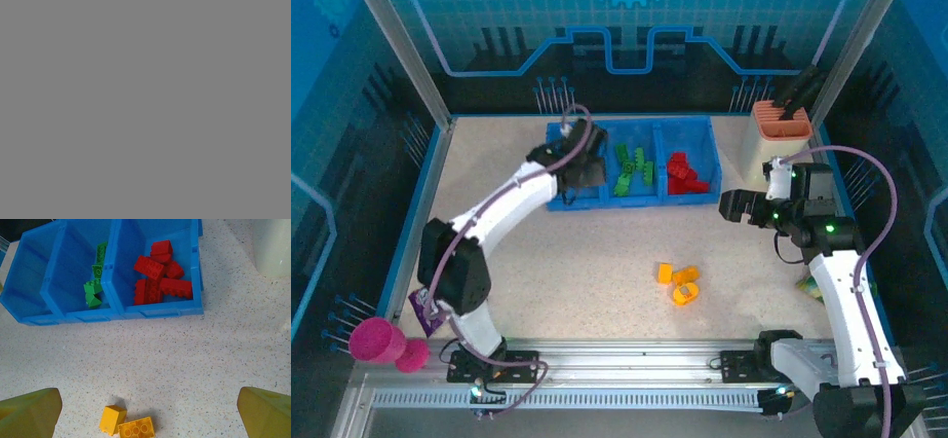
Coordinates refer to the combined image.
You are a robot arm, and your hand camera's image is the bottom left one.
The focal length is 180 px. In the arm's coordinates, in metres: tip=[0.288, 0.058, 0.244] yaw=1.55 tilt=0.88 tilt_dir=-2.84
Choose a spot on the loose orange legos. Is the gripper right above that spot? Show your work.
Loose orange legos: at (127, 424)
Spot straight below the gripper: (199, 397)
Offset right in the image ≈ -0.123 m
Offset up in the image ≈ -0.044 m
Image right, in the arm's axes = (cos(yaw), sin(yaw)) = (cos(1.55), sin(1.55)) = (0.021, 1.000)
Image up, in the arm's axes = (-sin(yaw), cos(yaw)) = (-1.000, 0.021)
Move = offset right × image right + offset up × image up = -0.123 × (0.021, 1.000) + (-0.044) × (-1.000, 0.021) = (0.041, -0.124) m
Target = tip + move = (0.288, 0.058) + (0.041, -0.124) = (0.329, -0.066) m
Distance to move = √(0.041² + (-0.124)²) = 0.131 m
Lined up (within 0.02 m)? 0.131 ≥ 0.02, so no
